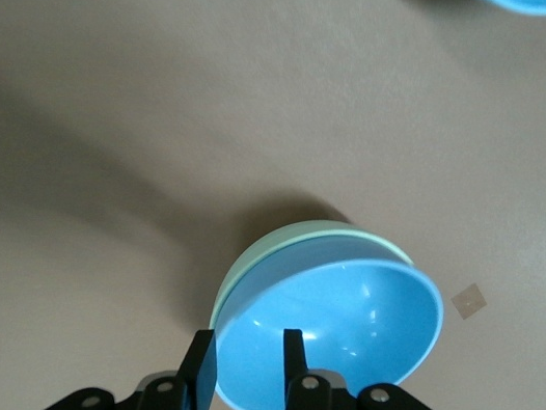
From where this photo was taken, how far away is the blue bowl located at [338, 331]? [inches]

10.2 in

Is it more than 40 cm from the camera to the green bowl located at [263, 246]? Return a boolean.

False

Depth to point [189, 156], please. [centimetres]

24.0 cm

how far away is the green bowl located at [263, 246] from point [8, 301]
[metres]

0.174 m

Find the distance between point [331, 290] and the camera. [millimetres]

251 mm

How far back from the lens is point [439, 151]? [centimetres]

26.9 cm

